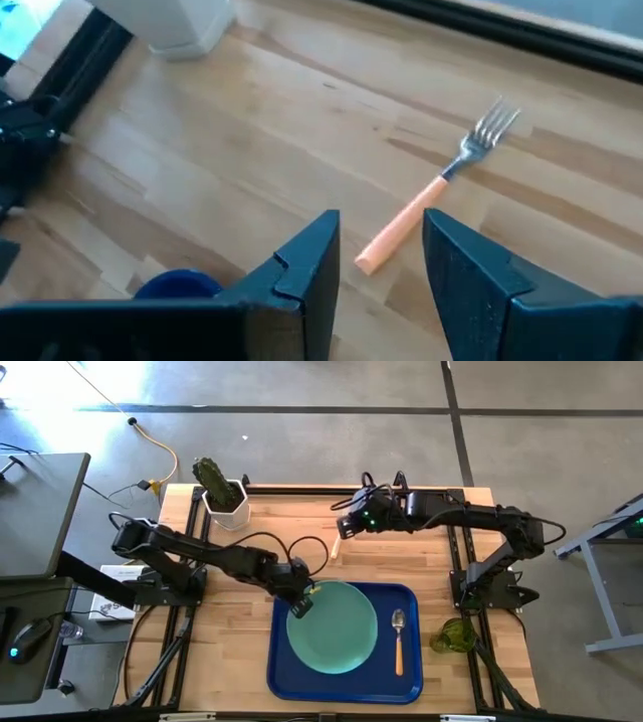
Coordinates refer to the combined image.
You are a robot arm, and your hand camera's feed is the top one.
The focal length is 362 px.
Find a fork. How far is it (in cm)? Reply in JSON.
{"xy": [439, 188], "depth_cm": 33.1}
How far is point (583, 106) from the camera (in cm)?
32.3
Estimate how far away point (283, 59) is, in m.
0.426
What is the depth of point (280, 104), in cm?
40.9
